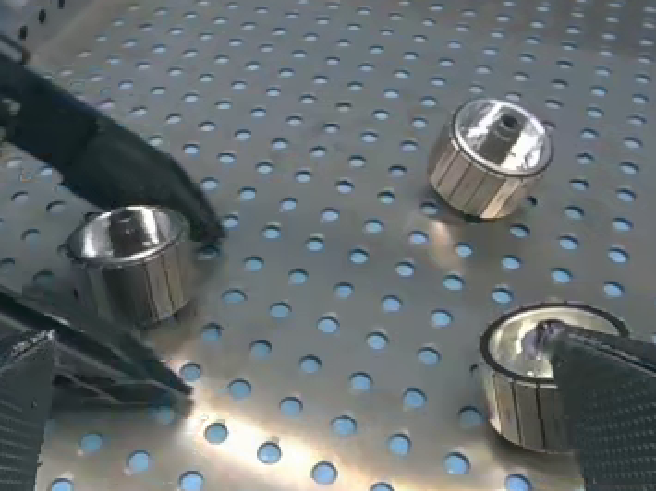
Which one is more distant from the lens: point (x=85, y=421) or point (x=605, y=111)? Point (x=605, y=111).
Which one is more distant from the lens: point (x=385, y=344) or point (x=405, y=482)? Point (x=385, y=344).
Which one is more distant from the lens: point (x=425, y=235) or point (x=132, y=458)? Point (x=425, y=235).
What's the 3D distance point (x=605, y=111) to point (x=132, y=458) (centimetres)? Approximately 24.3 cm.
please estimate depth for point (x=623, y=144)
[centimetres] Approximately 31.1 cm.
Tell me how far it is between point (x=85, y=421) and point (x=385, y=344). [centimetres] Approximately 9.3 cm.
